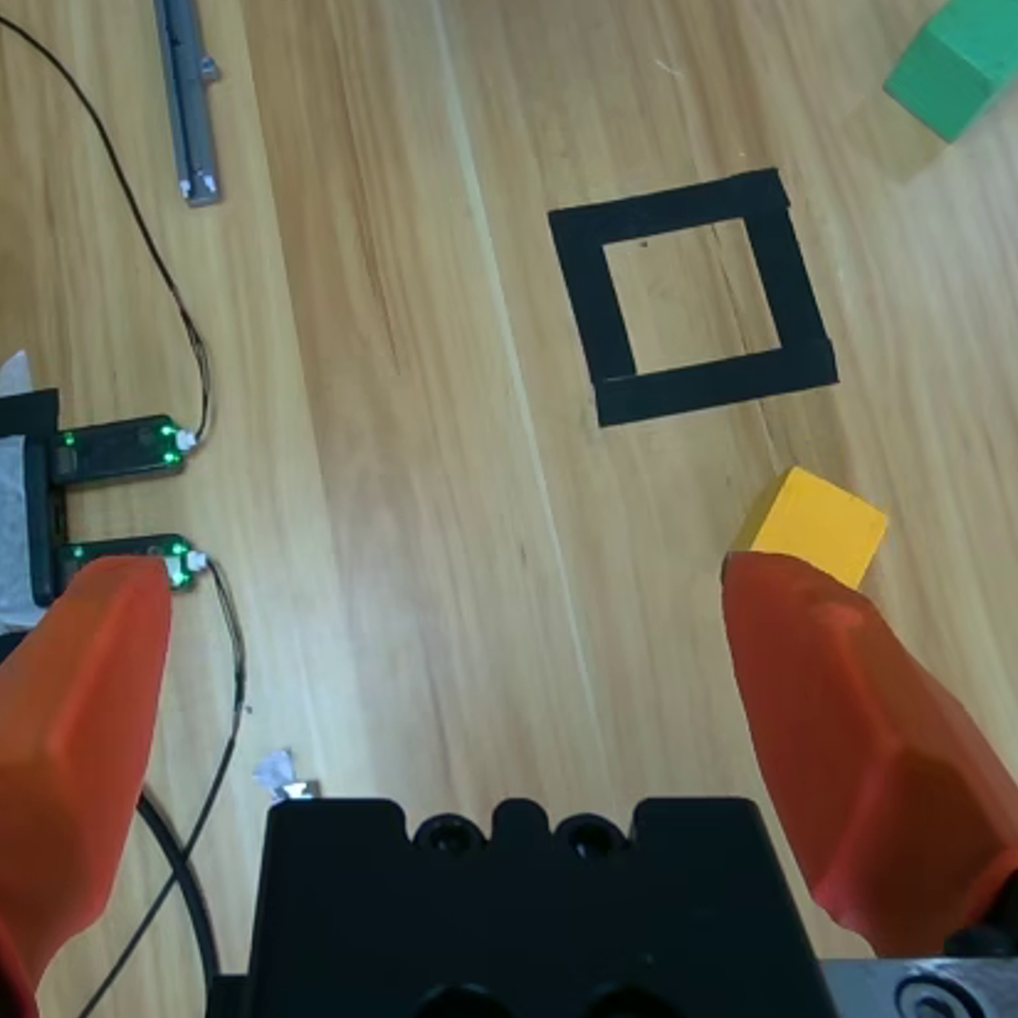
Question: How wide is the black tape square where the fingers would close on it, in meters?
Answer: 0.10

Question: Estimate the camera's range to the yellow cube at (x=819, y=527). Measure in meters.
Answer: 0.36

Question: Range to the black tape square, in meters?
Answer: 0.42

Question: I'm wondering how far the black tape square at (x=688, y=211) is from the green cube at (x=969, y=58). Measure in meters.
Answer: 0.12

